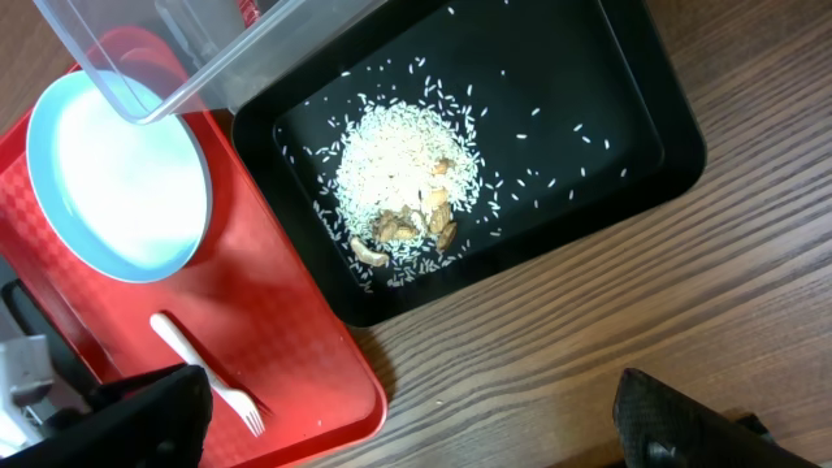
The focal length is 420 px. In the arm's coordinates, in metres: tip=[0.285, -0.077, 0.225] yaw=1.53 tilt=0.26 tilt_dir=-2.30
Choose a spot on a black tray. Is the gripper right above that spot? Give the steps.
Black tray: pixel (586, 117)
Where the gripper would land: (476, 199)
Gap right in the picture ≈ 0.072 m
Gap up in the picture ≈ 0.059 m
Picture right, in the arm's axes = (cos(yaw), sin(yaw)) = (cos(1.53), sin(1.53)) = (0.041, 0.999)
Picture up, in the arm's axes = (-sin(yaw), cos(yaw)) = (-0.999, 0.041)
Move = gap right * picture right + gap up * picture up = 0.072 * (0.041, 0.999) + 0.059 * (-0.999, 0.041) = (-0.056, 0.074) m
New position = tip + move = (0.285, -0.077) + (-0.056, 0.074) = (0.229, -0.003) m
Length of the move = sqrt((-0.056)^2 + 0.074^2) = 0.093 m
Lined up (within 0.02 m)? 0.093 >= 0.02, so no
